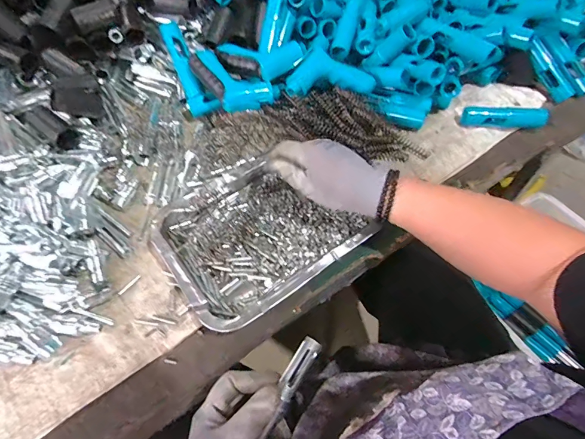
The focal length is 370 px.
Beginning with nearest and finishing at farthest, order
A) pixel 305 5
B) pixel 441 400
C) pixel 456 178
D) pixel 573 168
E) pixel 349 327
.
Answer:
pixel 441 400 < pixel 456 178 < pixel 305 5 < pixel 349 327 < pixel 573 168

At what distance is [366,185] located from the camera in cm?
41.3

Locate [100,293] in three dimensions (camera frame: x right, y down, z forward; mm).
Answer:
(-217, 83, 424)

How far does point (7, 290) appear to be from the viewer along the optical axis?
0.408m

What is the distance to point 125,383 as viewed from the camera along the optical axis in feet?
1.252

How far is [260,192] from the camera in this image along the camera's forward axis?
513 millimetres

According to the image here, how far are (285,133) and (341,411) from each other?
0.378 metres

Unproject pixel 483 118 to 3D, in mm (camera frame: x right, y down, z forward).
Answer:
(297, -157, 580)

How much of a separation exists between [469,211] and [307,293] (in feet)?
0.660

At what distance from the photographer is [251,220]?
19.21 inches

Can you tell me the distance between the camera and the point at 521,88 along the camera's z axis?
63.2 cm

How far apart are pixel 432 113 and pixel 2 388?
675 mm

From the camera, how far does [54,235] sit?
43.7 cm

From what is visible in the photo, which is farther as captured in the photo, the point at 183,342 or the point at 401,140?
the point at 401,140

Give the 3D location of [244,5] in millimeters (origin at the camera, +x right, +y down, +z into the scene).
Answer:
(-81, -361, 633)

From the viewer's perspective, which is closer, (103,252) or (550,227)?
(550,227)

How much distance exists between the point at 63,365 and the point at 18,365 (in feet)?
0.139

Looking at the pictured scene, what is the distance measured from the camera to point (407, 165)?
0.551 meters

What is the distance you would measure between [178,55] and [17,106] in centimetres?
24.5

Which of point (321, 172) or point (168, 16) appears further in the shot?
point (168, 16)

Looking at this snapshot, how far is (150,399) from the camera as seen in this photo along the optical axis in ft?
1.243

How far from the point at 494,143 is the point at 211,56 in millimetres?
452

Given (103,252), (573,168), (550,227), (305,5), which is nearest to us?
(550,227)
